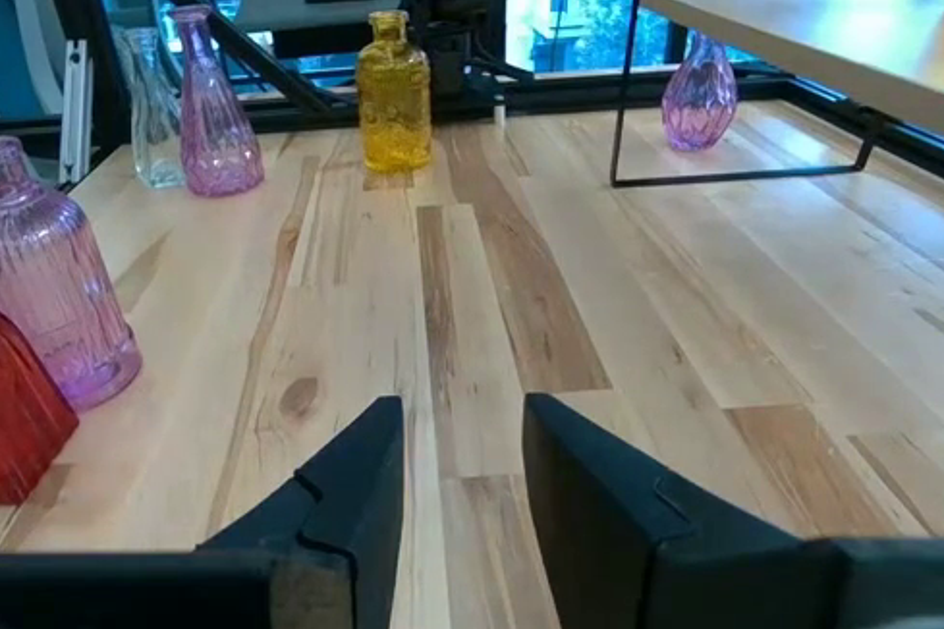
Sweeping your eyes left to right across the picture, which one do you see second, the yellow vase at (390, 68) or the ribbed pink vase at (18, 244)? Answer: the yellow vase
Suppose I flip the picture like a mirror. Where does the ribbed pink vase at (18, 244) land relative to the yellow vase at (390, 68): left or right? Answer: right
With fake shallow focus locked on the nearest part of the scene, which of the ribbed pink vase at (18, 244) or the yellow vase at (390, 68) would look crisper? Answer: the ribbed pink vase
